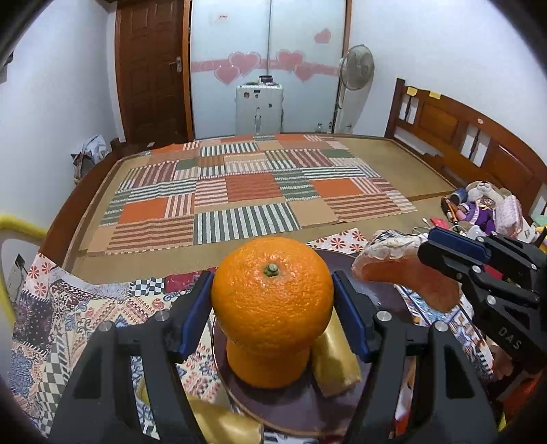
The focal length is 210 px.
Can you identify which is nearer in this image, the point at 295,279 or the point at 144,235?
the point at 295,279

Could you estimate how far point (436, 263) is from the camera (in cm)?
11.3

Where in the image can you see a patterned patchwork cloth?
(85,307)

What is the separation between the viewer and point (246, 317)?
85mm

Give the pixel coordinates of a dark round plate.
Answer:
(293, 406)

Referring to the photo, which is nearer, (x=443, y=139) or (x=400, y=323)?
(x=400, y=323)

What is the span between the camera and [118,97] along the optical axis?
163.1 centimetres

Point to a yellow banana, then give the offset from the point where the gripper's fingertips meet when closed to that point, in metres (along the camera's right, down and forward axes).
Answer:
(333, 362), offset (0.045, 0.072, -0.003)

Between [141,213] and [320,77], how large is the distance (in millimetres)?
1996

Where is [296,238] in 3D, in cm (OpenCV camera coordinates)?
(6.0, 4.7, 55.1)

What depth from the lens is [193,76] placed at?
143.1 cm

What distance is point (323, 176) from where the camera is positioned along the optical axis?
0.817 metres

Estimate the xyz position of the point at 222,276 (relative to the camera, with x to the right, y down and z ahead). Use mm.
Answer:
(-26, 28, 100)

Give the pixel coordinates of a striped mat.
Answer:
(246, 198)

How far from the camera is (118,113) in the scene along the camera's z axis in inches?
69.25

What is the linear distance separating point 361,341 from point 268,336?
4.0cm

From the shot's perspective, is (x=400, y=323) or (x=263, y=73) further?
(x=263, y=73)

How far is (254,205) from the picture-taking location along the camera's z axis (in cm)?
65.0

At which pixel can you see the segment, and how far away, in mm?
(410, 273), 142 mm

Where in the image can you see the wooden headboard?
[478, 137]

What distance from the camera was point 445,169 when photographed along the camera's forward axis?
989 millimetres

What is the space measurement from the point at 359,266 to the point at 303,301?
0.104 m

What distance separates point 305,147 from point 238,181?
482 millimetres
